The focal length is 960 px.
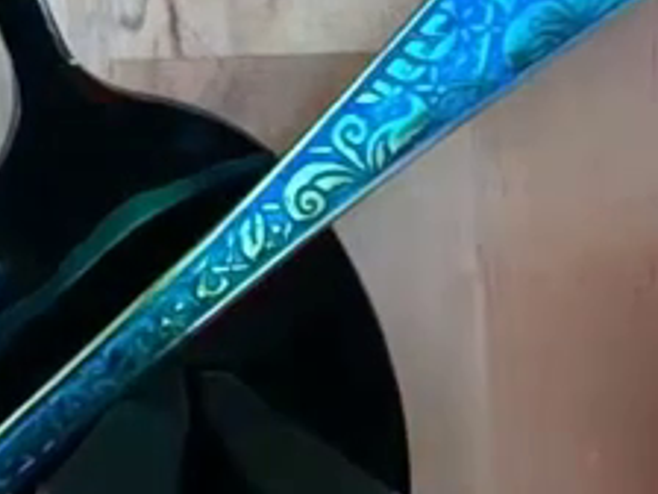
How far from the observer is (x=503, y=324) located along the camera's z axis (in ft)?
0.391

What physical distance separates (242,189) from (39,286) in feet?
0.082

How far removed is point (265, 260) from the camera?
10.6 cm

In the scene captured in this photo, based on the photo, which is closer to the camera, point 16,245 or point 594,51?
point 16,245

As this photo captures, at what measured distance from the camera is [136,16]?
4.17 inches

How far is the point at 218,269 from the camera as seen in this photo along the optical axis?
4.12 inches

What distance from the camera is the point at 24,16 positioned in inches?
4.00

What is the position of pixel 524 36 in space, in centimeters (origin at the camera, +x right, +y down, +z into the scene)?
(2.0, -2.3, 11.3)

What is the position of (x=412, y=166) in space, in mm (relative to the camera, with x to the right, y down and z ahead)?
(9, -9, 116)

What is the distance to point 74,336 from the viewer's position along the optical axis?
10.2 centimetres

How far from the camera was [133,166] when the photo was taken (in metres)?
0.105

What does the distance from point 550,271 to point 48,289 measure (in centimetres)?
5.9

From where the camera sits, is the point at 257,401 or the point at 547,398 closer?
the point at 257,401

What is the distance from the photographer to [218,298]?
0.105 m

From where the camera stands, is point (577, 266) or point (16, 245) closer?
point (16, 245)

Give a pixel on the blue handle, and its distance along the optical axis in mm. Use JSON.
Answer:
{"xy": [298, 195], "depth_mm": 106}
